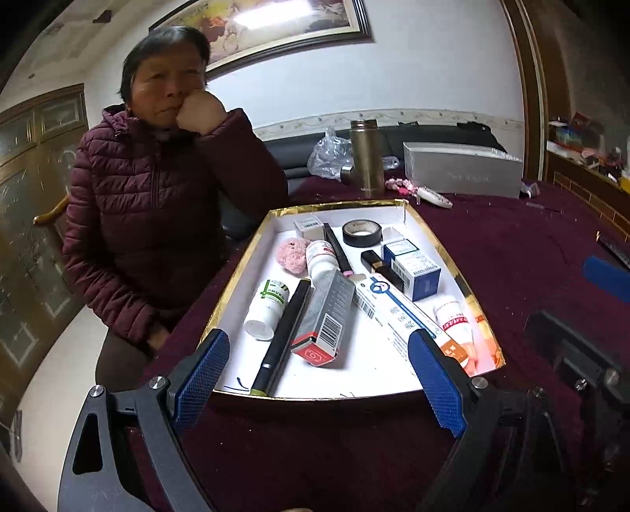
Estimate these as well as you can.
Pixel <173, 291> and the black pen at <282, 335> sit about 0.37 m from each other.
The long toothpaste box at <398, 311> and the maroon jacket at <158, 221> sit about 0.42 m from each other.
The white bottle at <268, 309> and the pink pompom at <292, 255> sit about 0.10 m from each other.
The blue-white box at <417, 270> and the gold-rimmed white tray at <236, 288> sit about 0.19 m from each other.
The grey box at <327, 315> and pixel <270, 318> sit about 0.05 m from each other.
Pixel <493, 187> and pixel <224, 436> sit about 0.64 m from each other.
